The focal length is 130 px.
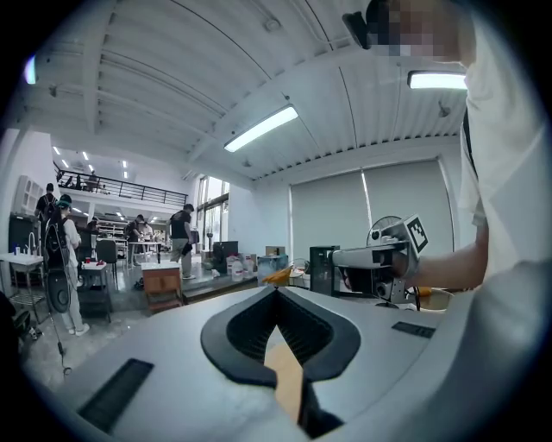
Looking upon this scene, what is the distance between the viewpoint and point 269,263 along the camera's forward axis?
2.787 metres

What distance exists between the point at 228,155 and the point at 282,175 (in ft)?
5.017

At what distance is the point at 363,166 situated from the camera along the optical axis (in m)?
2.401

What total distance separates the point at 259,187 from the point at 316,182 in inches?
72.55

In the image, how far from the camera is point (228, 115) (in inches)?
60.08

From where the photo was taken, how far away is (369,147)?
224.7 centimetres

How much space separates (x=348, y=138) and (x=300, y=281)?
10.761 ft

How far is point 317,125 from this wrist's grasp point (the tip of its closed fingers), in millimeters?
2497

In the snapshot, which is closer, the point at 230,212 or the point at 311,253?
the point at 311,253

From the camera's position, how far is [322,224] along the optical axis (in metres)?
2.967

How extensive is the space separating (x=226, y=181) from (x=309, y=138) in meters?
2.380

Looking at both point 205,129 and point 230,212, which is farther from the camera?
point 230,212

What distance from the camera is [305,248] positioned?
313.0cm

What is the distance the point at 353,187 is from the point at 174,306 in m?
4.279

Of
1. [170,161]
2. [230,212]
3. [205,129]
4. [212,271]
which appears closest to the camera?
[205,129]

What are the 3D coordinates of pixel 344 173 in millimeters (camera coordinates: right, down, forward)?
(1518, -1074, 2699)

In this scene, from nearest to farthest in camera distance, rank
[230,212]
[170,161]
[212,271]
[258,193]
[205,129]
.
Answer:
[205,129]
[170,161]
[212,271]
[258,193]
[230,212]

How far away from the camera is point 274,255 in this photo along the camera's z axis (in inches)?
116.94

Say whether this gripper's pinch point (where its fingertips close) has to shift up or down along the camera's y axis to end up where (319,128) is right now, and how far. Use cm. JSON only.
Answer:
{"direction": "up", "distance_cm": 164.7}

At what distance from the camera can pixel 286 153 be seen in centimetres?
271.9

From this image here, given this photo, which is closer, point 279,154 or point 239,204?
point 279,154

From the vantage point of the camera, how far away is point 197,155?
2.207 metres

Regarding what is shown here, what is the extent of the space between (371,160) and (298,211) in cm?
208.3

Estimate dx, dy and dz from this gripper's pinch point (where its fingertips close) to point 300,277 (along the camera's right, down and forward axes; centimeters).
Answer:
(51.8, 132.3, 279.8)

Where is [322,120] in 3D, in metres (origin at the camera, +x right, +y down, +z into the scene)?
(0.708, -1.613, 1.743)

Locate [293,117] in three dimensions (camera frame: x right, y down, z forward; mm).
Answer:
(188, -1260, 1355)

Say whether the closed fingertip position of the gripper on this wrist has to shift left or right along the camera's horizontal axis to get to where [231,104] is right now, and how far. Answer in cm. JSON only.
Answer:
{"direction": "left", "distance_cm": 67.2}
